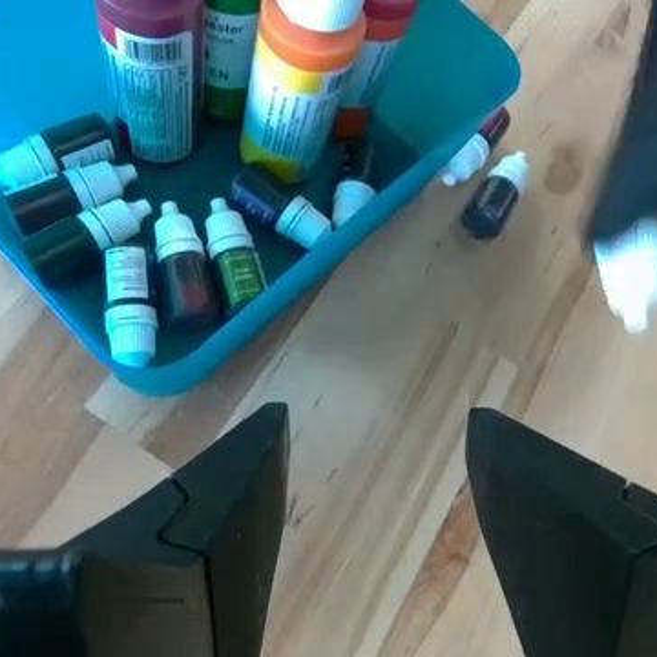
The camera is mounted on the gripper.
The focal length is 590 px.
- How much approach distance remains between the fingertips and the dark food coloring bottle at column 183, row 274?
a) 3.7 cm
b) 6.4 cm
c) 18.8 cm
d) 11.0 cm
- d
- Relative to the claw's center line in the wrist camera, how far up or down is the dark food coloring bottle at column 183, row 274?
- 0.3 cm up
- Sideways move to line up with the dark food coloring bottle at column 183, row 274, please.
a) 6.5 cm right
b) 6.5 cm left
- b
